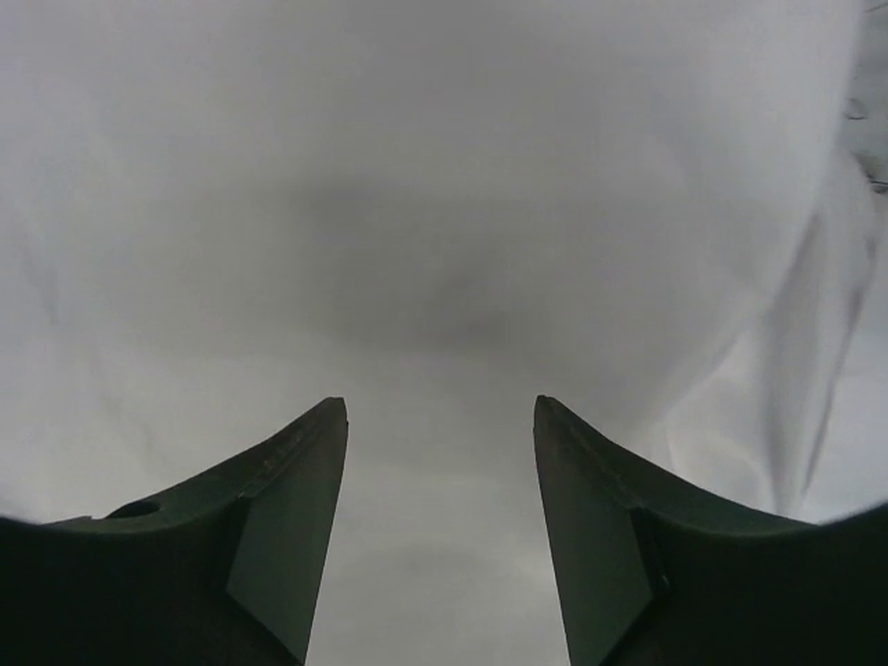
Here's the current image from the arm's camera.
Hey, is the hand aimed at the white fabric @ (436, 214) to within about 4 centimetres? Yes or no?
Yes
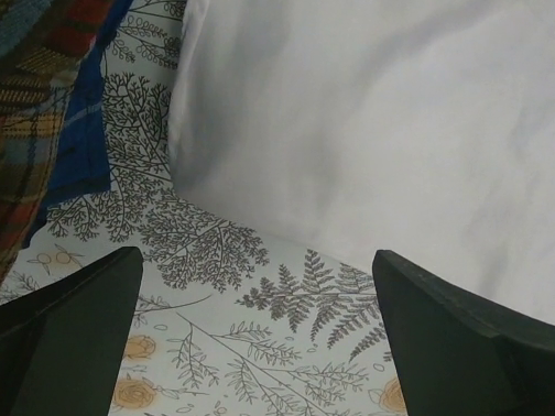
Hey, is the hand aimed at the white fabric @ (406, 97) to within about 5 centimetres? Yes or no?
No
